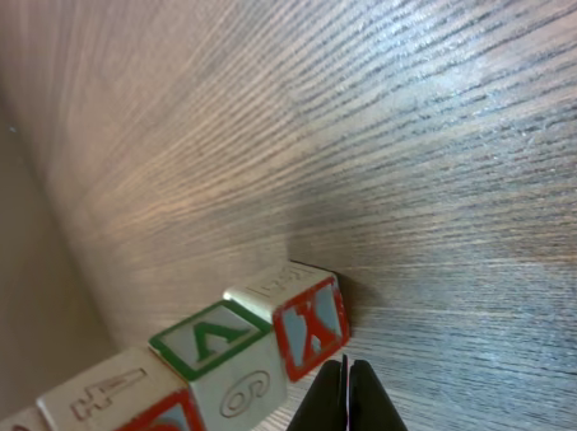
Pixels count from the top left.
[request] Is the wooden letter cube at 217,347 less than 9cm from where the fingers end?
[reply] yes
